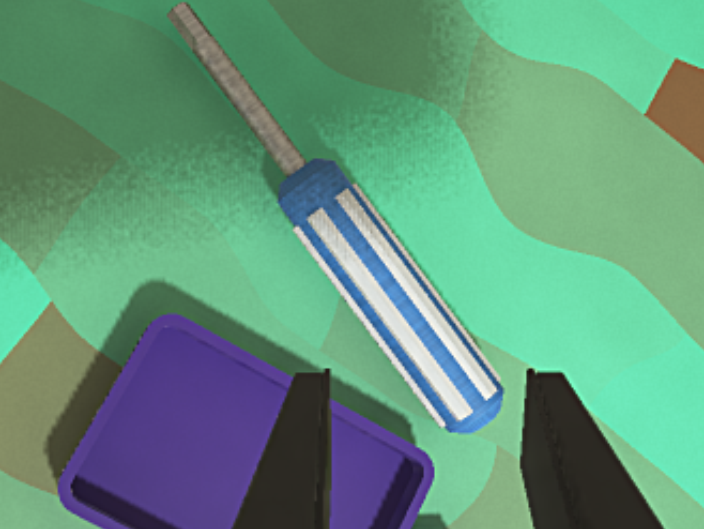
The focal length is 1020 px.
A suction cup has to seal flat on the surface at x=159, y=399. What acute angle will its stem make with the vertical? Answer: 0°.
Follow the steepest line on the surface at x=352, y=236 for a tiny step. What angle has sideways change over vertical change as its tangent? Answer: 83°.
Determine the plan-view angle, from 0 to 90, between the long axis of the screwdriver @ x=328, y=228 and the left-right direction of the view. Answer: 52°.
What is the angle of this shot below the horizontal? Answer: 73°.
